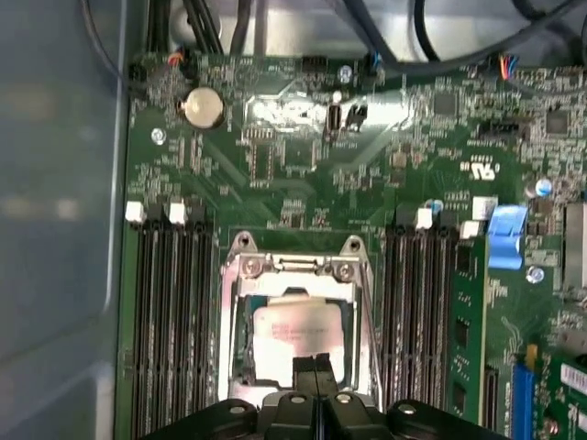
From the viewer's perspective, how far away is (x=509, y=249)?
18.0 cm

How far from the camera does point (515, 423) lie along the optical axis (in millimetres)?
180

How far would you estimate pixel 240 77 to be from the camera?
18.7 centimetres

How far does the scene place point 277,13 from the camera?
0.202m

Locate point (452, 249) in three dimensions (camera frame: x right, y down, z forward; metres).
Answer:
(0.079, 0.013, 0.177)

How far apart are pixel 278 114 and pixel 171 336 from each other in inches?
4.93

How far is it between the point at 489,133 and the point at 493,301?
0.086 metres

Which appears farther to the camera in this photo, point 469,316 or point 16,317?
point 469,316

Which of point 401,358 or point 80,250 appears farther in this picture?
point 401,358

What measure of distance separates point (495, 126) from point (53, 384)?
226 mm

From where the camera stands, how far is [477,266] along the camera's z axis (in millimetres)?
157

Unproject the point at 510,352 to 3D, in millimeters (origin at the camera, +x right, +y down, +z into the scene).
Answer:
(111, 65, 183)

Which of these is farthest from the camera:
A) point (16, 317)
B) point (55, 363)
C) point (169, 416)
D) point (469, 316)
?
point (169, 416)

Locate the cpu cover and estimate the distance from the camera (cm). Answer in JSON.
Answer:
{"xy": [299, 268], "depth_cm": 17.9}

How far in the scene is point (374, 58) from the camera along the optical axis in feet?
0.539

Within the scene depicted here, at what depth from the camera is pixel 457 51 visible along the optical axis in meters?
0.200

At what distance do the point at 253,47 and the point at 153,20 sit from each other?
58mm

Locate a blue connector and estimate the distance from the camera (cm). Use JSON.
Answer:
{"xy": [506, 236], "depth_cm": 18.0}

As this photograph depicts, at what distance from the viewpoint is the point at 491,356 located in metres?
0.183
